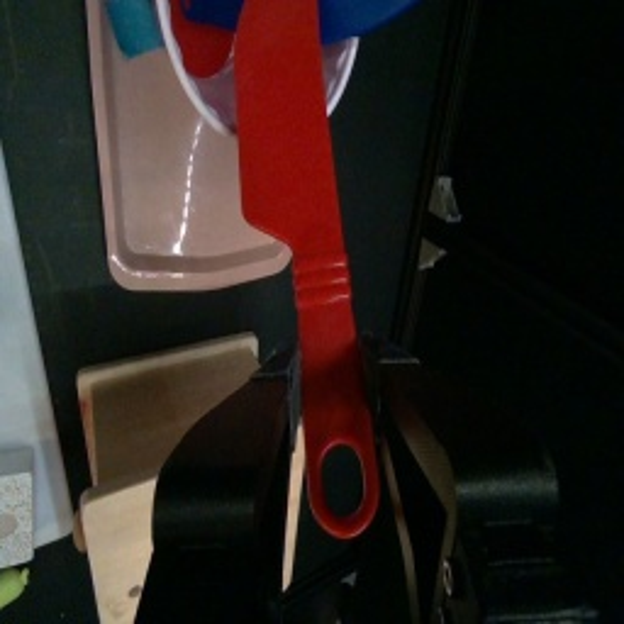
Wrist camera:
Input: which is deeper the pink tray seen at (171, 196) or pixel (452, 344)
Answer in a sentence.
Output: For the pink tray seen at (171, 196) versus pixel (452, 344), the deeper object is pixel (452, 344).
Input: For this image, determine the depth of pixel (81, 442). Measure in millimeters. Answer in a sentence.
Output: The camera is separated from pixel (81, 442) by 312 mm.
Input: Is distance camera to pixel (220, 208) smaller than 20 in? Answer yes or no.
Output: Yes.
